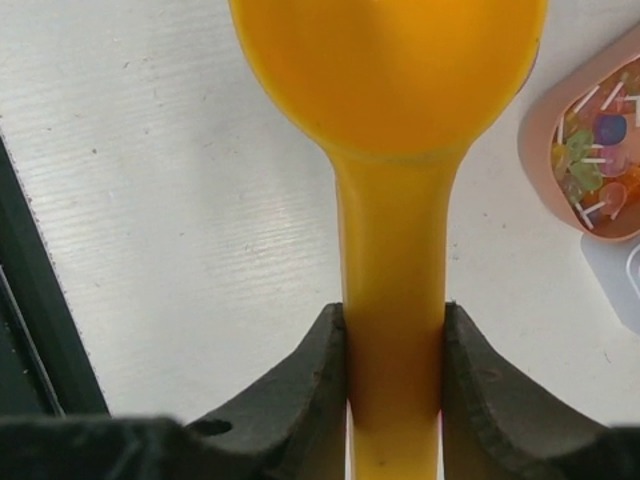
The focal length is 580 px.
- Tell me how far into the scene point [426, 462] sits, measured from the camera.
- around 5.1 inches
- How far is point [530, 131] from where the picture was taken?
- around 13.6 inches
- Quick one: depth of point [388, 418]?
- around 5.0 inches
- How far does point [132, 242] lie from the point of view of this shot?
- around 13.8 inches
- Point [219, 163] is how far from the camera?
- around 13.6 inches
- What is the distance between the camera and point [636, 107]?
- around 13.4 inches
